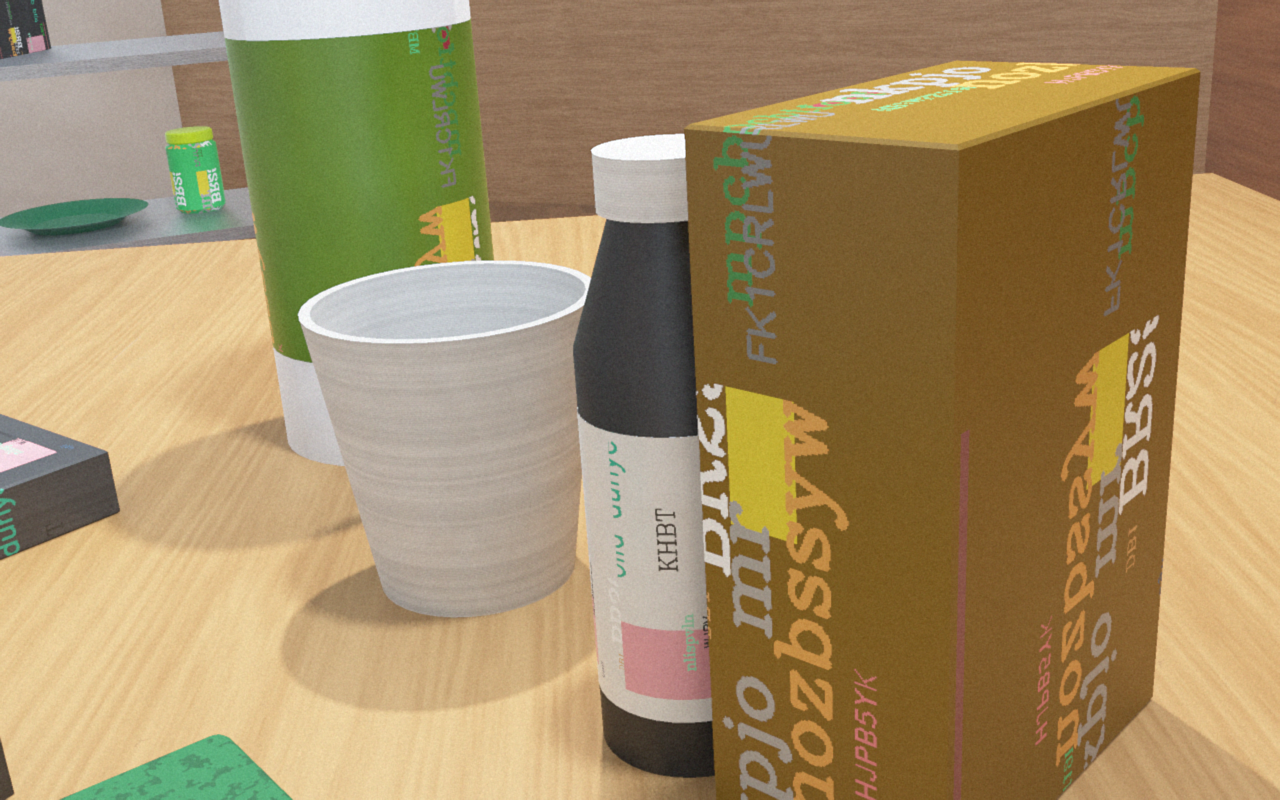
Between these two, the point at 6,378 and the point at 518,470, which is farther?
the point at 6,378

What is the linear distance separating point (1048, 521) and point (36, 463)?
13.69 inches

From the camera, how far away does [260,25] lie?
466mm

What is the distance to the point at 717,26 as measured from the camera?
3.69 metres

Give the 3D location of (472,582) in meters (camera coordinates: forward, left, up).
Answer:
(0.395, 0.048, -0.052)

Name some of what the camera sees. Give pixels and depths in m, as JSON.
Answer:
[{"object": "box", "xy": [937, 423], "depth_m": 0.239}]

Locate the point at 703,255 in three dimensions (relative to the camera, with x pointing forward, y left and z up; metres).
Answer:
(0.264, -0.012, 0.028)

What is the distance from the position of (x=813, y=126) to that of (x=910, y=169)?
0.084 feet

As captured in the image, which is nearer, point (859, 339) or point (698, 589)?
point (859, 339)

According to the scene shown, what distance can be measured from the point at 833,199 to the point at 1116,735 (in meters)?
0.16

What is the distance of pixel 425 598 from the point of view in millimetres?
400

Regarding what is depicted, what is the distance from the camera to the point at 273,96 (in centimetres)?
47.3

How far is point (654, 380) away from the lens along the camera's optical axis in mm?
288

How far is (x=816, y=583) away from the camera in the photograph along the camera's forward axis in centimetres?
26.9

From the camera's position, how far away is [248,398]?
1.959 ft

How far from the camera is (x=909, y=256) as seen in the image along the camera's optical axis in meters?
0.23

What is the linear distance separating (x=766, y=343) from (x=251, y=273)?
610 mm

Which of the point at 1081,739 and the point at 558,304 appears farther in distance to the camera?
the point at 558,304
